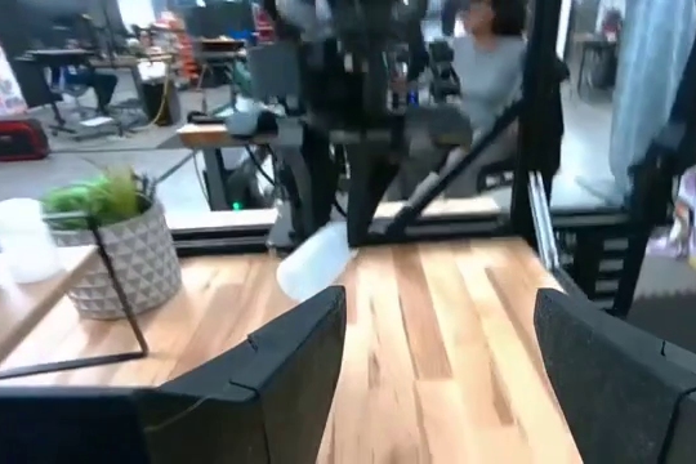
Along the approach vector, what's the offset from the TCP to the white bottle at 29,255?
The white bottle at 29,255: 20.9 centimeters.
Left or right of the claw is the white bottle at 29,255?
Left for the white bottle at 29,255.
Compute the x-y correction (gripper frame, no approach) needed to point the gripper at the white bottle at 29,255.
Move the gripper 31.9 centimeters left and 7.3 centimeters down.
